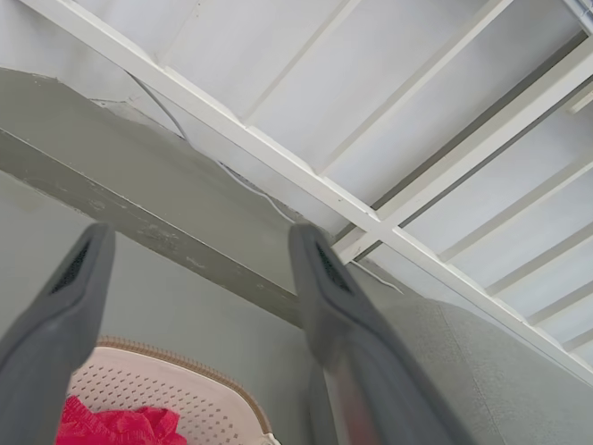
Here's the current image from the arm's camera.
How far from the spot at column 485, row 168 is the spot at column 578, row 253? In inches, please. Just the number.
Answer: 11.6
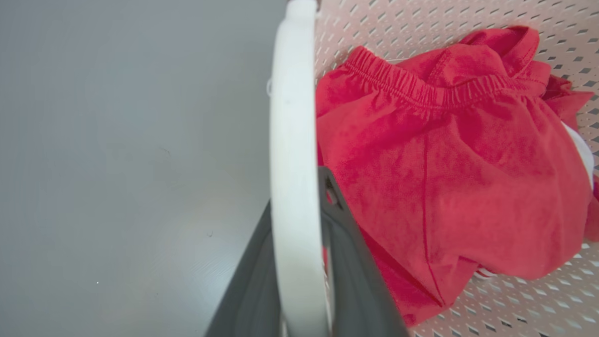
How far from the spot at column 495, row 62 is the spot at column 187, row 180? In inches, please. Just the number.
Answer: 10.1
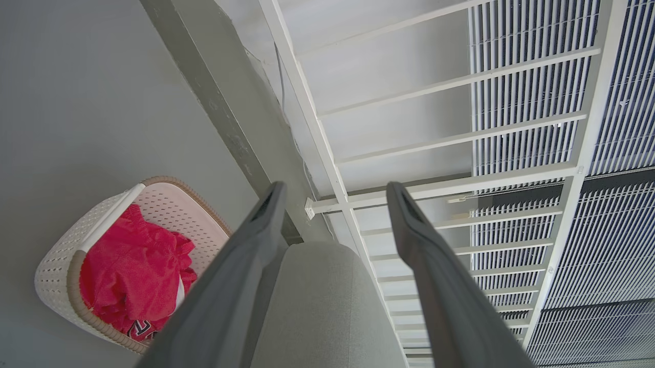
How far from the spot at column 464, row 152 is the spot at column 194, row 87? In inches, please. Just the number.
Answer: 40.1
